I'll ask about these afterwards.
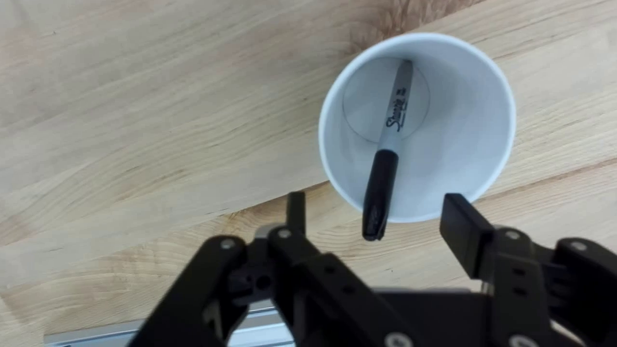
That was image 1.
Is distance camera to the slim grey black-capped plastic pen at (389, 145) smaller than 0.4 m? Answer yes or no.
yes
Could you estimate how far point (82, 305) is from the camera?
approx. 0.353 m
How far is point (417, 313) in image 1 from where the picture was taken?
approx. 0.088 m
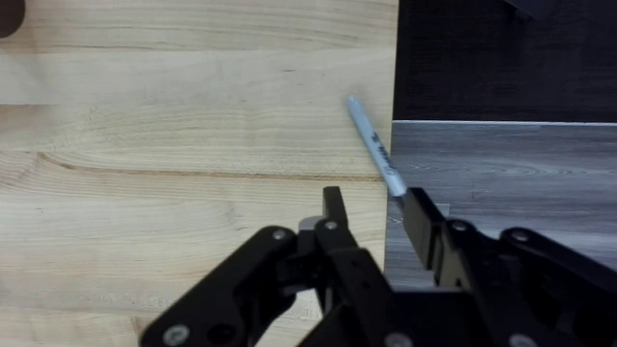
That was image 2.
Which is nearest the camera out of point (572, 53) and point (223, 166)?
point (223, 166)
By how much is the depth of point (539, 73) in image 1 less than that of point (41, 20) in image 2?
0.041 m
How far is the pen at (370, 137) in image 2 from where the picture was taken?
approx. 0.277 m
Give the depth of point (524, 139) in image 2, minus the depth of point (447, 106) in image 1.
0.872 m
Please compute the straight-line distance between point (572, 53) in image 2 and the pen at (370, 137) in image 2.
approx. 1.069 m
